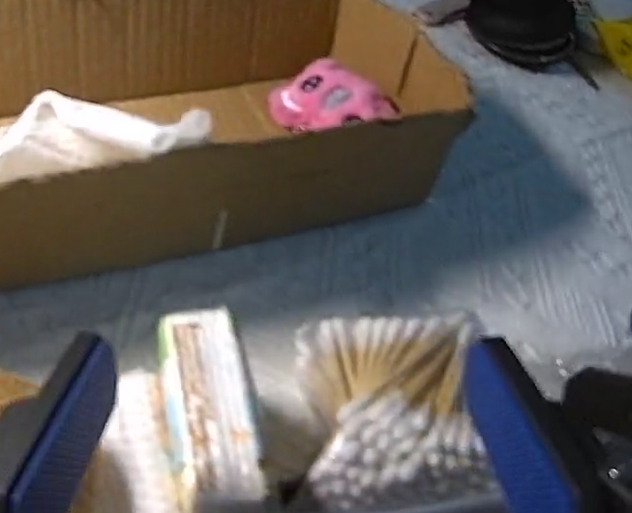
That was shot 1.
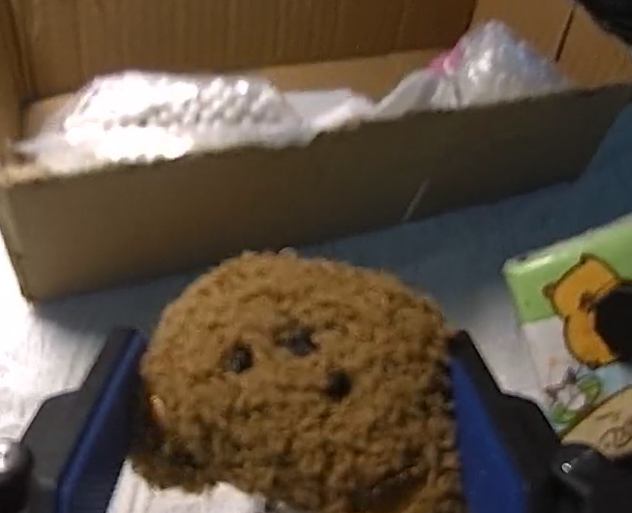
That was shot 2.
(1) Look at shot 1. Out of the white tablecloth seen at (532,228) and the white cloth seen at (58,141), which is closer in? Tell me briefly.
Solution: I'd say the white cloth.
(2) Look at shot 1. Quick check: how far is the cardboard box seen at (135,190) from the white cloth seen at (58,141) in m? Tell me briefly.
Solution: It comes to 0.031 m.
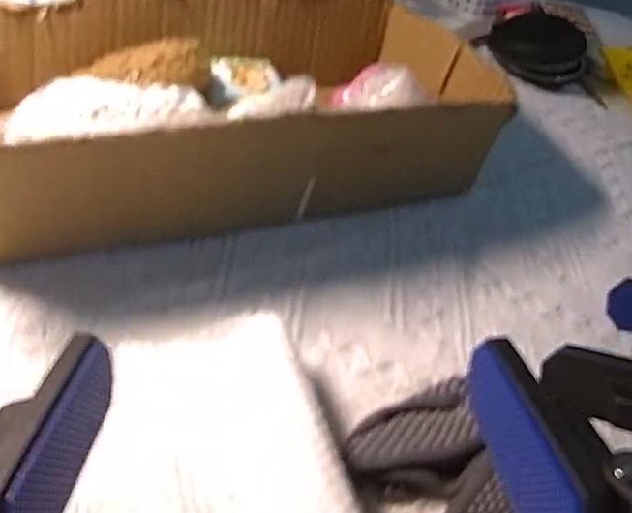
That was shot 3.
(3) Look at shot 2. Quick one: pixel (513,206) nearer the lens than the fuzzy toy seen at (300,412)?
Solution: no
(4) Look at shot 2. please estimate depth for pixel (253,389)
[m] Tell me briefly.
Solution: I'd estimate 0.102 m.
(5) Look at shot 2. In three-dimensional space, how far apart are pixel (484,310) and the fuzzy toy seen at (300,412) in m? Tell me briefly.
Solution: About 0.134 m apart.
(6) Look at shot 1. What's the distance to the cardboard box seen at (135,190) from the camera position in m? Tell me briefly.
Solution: I'd estimate 0.189 m.
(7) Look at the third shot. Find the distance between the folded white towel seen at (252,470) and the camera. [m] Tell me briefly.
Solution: Its depth is about 0.180 m.
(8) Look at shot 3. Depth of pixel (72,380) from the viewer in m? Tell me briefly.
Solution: 0.098 m from the camera.
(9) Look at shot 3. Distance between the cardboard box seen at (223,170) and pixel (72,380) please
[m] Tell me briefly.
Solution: Straight line: 0.139 m.
